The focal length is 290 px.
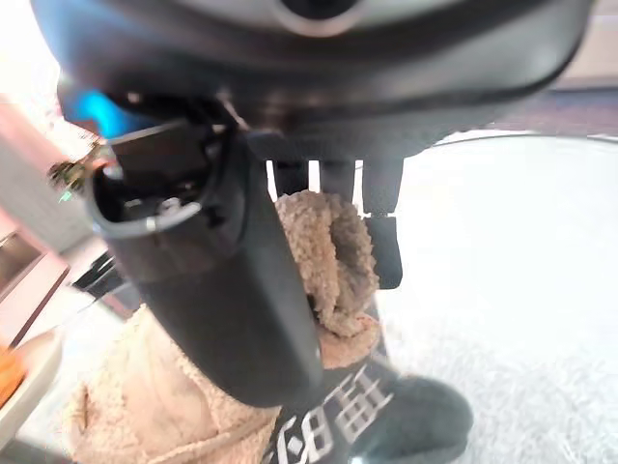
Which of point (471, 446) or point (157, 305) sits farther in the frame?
point (471, 446)

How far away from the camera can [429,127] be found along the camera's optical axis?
0.061m

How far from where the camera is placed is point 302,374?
0.090 m

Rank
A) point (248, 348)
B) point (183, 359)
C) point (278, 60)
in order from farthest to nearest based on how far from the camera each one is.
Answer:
point (183, 359), point (248, 348), point (278, 60)

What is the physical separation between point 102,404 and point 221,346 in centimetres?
9.4

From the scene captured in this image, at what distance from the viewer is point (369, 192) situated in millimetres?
115

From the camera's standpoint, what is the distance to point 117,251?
0.055 metres

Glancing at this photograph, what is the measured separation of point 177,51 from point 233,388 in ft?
0.275

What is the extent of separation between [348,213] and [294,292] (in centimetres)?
4.2

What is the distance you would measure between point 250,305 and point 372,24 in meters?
0.060

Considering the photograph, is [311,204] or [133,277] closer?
[133,277]

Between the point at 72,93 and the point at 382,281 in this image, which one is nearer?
the point at 72,93

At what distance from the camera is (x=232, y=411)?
0.106m

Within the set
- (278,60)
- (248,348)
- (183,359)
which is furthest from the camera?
(183,359)

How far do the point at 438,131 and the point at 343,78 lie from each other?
26 millimetres

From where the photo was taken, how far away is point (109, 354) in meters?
0.130

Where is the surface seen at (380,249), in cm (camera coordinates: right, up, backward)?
(3.0, -0.5, -12.1)

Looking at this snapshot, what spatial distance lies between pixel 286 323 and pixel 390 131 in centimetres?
5.4

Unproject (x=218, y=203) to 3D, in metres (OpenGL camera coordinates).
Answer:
(-0.018, 0.007, -0.057)

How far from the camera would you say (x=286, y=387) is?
9.0 cm

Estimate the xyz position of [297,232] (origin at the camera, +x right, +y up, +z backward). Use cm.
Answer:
(-0.4, 0.2, -9.7)

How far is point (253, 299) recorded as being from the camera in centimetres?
7.1

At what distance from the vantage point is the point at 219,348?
0.246 ft
